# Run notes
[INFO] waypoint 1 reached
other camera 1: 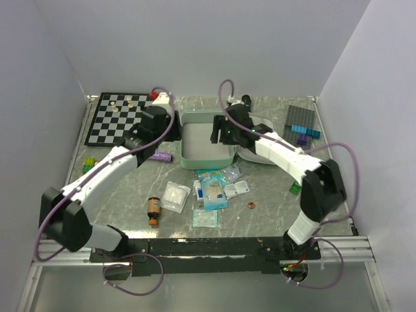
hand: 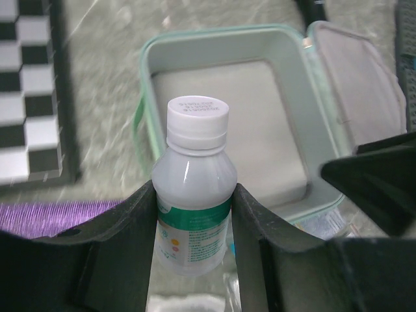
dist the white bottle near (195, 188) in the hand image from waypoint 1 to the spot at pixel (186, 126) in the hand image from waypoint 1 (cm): 2.9
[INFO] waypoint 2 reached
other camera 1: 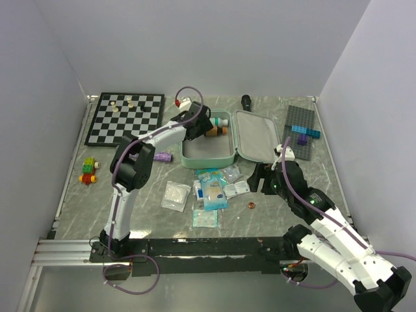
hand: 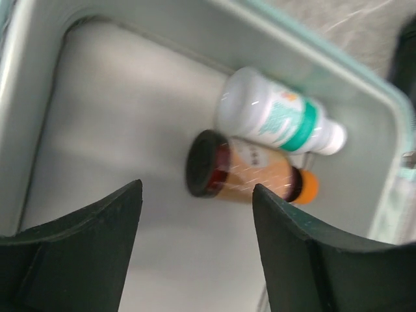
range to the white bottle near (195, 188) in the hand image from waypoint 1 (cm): 11.7
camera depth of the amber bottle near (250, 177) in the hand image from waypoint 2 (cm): 15.9
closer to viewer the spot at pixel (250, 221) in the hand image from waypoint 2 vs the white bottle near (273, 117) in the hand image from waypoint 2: white bottle near (273, 117) in the hand image from waypoint 2
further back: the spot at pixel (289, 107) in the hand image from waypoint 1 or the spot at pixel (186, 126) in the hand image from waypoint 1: spot at pixel (289, 107) in the hand image from waypoint 1
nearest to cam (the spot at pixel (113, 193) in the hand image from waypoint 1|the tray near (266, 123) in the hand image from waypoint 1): spot at pixel (113, 193) in the hand image from waypoint 1
